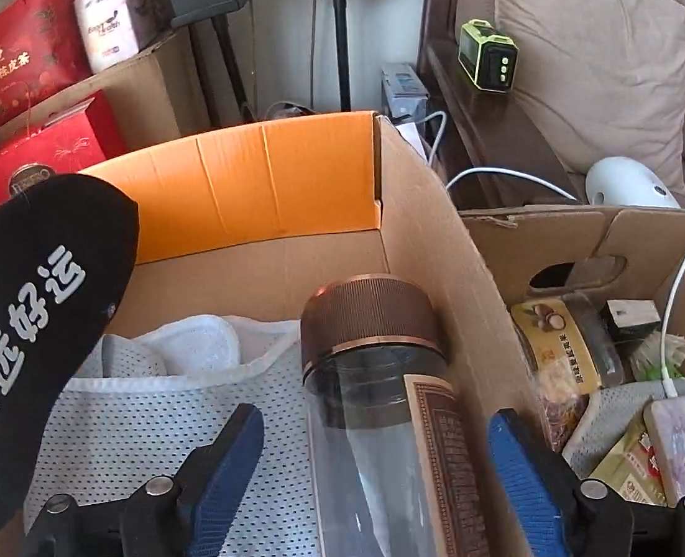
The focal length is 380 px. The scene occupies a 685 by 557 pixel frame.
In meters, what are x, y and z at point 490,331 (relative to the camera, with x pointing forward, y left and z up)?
(0.131, -0.053, -0.019)

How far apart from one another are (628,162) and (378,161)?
556 mm

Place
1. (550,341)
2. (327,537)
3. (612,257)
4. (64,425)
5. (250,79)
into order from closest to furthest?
(327,537) < (64,425) < (550,341) < (612,257) < (250,79)

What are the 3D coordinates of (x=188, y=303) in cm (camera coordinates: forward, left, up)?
(25.3, 10.8, -1.6)

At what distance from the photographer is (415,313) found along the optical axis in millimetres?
158

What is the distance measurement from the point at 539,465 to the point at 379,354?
0.253ft

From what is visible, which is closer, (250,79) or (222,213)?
(222,213)

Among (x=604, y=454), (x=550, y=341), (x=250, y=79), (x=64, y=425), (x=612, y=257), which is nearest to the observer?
(x=64, y=425)

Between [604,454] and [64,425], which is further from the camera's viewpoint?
[604,454]

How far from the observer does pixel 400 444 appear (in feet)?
0.394

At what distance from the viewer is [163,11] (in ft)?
1.853

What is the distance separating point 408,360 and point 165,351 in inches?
5.70

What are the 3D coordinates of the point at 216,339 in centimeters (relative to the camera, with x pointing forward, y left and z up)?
(21.0, 7.3, -3.4)

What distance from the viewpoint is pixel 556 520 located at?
0.057 m

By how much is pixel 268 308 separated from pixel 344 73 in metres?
0.732

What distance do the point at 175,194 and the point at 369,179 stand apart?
13.4 centimetres

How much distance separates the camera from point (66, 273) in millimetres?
130

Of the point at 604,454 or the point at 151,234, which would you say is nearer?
the point at 604,454

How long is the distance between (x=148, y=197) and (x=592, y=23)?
2.603ft

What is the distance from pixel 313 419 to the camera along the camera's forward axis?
5.64 inches

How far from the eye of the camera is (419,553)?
0.096 m

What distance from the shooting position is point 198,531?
0.064 metres

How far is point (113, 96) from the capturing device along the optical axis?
495 mm
